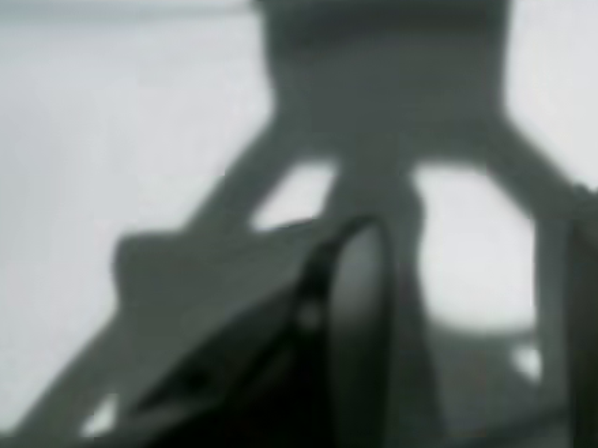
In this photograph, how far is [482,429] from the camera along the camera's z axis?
0.131 metres

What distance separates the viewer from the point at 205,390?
0.083 m

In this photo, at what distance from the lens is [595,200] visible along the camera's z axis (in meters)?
0.117

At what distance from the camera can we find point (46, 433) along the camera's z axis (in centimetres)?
16.9

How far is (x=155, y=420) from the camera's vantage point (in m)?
0.078

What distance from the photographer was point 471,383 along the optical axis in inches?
5.16
